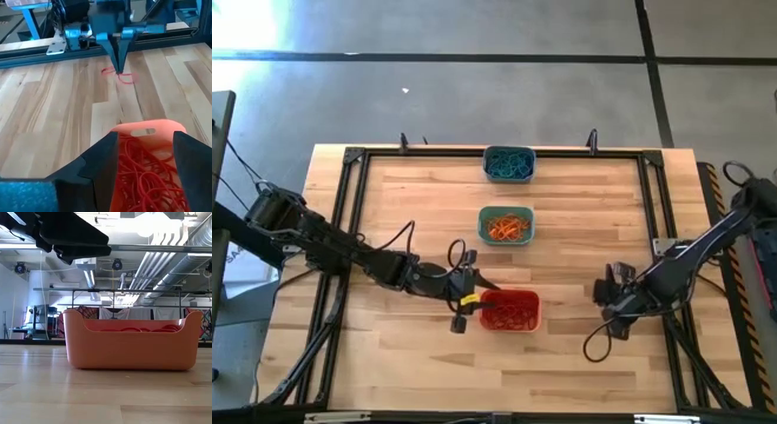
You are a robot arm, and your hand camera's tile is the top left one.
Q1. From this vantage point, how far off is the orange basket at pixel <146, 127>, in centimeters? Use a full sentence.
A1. The camera sees the orange basket at pixel <146, 127> at a depth of 24 centimeters.

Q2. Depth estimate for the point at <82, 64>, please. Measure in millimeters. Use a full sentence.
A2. The point at <82, 64> has a depth from the camera of 515 millimeters.

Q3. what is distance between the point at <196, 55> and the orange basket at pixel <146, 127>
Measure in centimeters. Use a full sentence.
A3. Measured in 3D, the distance from the point at <196, 55> to the orange basket at pixel <146, 127> is 32 centimeters.

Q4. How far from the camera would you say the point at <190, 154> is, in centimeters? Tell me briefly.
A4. The point at <190, 154> is at a depth of 8 centimeters.

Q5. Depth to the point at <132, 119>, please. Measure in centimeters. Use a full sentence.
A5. The camera is separated from the point at <132, 119> by 33 centimeters.

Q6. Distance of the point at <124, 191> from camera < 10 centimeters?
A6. Nope.

